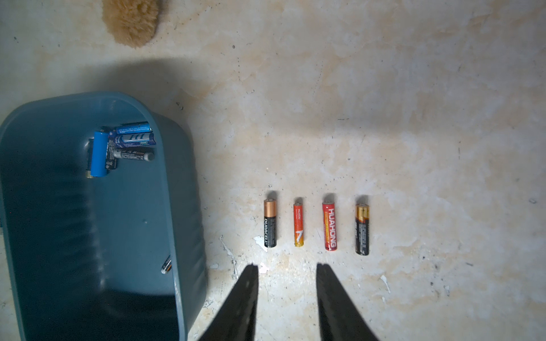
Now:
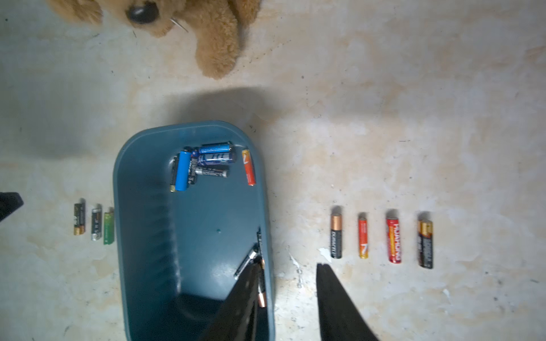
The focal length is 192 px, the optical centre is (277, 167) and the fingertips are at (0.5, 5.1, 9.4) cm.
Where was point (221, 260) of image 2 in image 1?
[149, 252]
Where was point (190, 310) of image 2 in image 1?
[116, 307]
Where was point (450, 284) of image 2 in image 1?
[388, 270]
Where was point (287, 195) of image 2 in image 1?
[219, 180]
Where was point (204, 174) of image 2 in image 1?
[123, 157]
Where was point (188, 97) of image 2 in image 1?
[105, 69]
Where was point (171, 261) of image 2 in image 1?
[92, 255]
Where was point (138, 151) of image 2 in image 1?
[32, 130]
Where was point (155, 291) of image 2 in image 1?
[67, 288]
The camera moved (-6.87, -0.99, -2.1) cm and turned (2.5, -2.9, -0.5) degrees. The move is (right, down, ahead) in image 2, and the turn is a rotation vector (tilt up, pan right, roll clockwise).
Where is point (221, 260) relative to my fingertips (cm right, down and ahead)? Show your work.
Match in image 1: (149, 252)
Lens distortion: small
Without the rotation = (149, 252) rotated by (-2.5, 2.9, 0.5) degrees = (159, 258)
Shift in x = 159 − 221 = -62 px
Pixels from centre = 159 − 277 = -118 px
Depth = (focal length × move right − pixels from centre × move ahead) ÷ shift = (192 × (-6.87) − (-118) × (-2.1)) ÷ (-62) = (-1319.04 − 247.8) ÷ (-62) = -1566.84 ÷ (-62) = 25.3 cm
Right of the camera ≈ -7.4 cm
Down from the camera ≈ 11.4 cm
From the fingertips = (right, down, depth) − fingertips = (-7.4, 11.4, 25.3) − (0.5, 5.1, 9.4) = (-7.9, 6.3, 15.9) cm
Between the fingers? no
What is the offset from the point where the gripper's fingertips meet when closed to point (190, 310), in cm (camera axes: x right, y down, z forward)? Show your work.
Match in image 1: (116, 307)
Lens distortion: small
Without the rotation = (116, 307) rotated by (-2.5, 2.9, 0.5) degrees = (126, 313)
Shift in x = 126 − 190 = -64 px
Pixels from centre = 126 − 277 = -151 px
Depth = (focal length × move right − pixels from centre × move ahead) ÷ shift = (192 × (-6.87) − (-151) × (-2.1)) ÷ (-64) = (-1319.04 − 317.1) ÷ (-64) = -1636.14 ÷ (-64) = 25.6 cm
Right of the camera ≈ -11.6 cm
Down from the camera ≈ 17.8 cm
From the fingertips = (right, down, depth) − fingertips = (-11.6, 17.8, 25.6) − (0.5, 5.1, 9.4) = (-12.1, 12.7, 16.2) cm
Between the fingers? no
